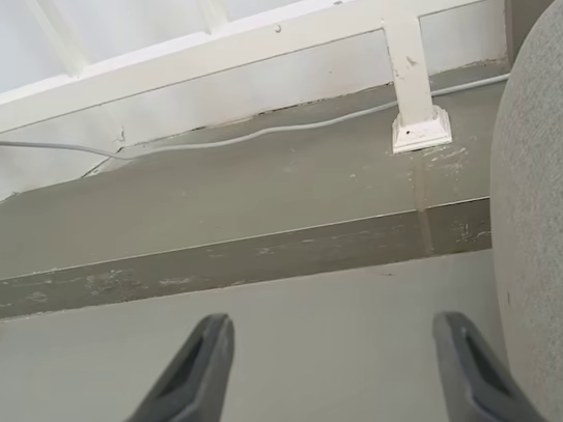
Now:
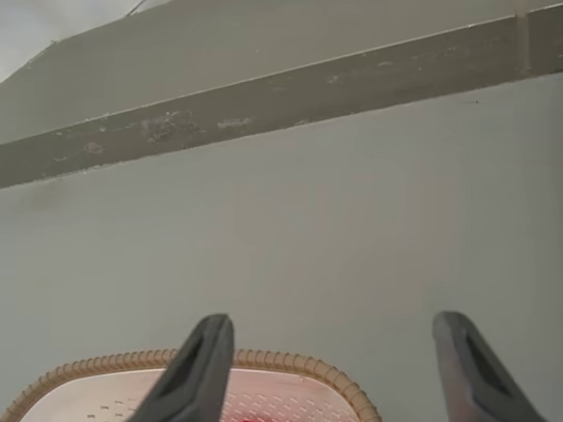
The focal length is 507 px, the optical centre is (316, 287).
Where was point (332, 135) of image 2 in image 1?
[263, 297]
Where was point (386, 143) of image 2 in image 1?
[310, 308]
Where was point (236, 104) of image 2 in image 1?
[177, 266]
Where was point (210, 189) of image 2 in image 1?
[147, 342]
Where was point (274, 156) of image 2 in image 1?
[209, 313]
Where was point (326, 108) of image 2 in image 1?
[258, 273]
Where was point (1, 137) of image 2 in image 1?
out of view
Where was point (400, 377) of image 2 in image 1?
out of view
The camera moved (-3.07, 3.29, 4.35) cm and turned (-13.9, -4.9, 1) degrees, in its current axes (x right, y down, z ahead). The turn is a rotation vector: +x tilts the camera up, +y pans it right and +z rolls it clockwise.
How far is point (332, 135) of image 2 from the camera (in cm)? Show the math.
Same point in image 1: (263, 297)
Lens distortion: small
Corrected for the turn = (263, 297) rotated by (13.9, 4.9, -1) degrees = (305, 173)
Disparity in y = 173 - 135 = 38 px
Pixels from centre = 173 - 287 = -114 px
Depth = (focal length * move down - pixels from centre * move ahead) / disparity = (507 * 3.29 - (-114) * 4.35) / 38 = (1668.03 - (-495.9)) / 38 = 2163.93 / 38 = 56.9 cm
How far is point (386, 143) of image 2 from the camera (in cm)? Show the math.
Same point in image 1: (310, 308)
Lens distortion: small
Corrected for the turn = (310, 308) rotated by (13.9, 4.9, -1) degrees = (353, 183)
Disparity in y = 183 - 143 = 40 px
Pixels from centre = 183 - 287 = -104 px
Depth = (focal length * move down - pixels from centre * move ahead) / disparity = (507 * 3.29 - (-104) * 4.35) / 40 = (1668.03 - (-452.4)) / 40 = 2120.43 / 40 = 53.0 cm
